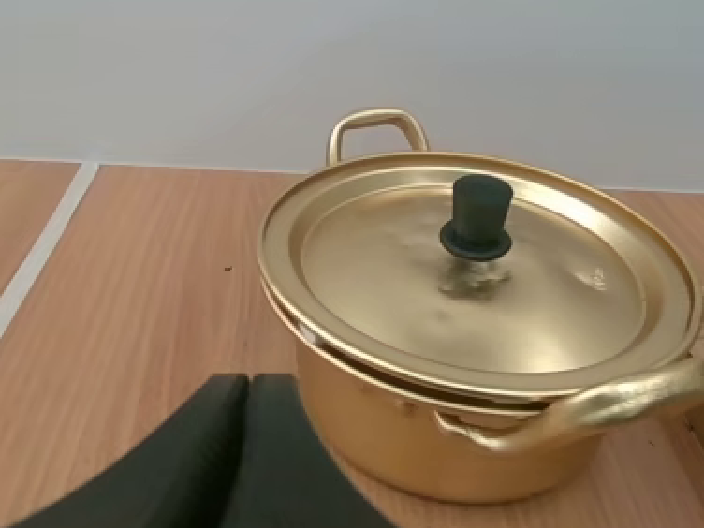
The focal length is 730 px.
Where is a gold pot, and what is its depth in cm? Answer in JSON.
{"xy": [476, 405], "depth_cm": 22.1}
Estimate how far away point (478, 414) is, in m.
0.221
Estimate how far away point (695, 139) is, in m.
0.487
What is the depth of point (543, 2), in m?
0.440
